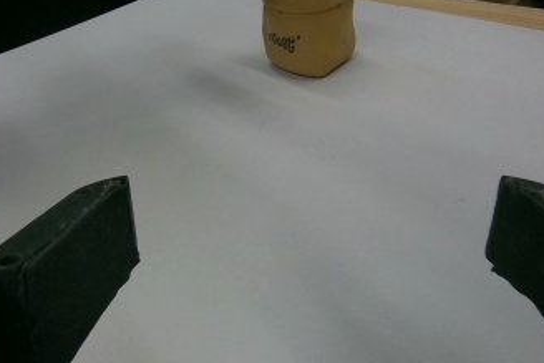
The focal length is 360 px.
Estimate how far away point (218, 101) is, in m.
0.318
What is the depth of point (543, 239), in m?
0.074
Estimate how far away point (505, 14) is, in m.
0.391
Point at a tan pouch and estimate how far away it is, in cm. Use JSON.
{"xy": [309, 20], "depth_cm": 28.5}
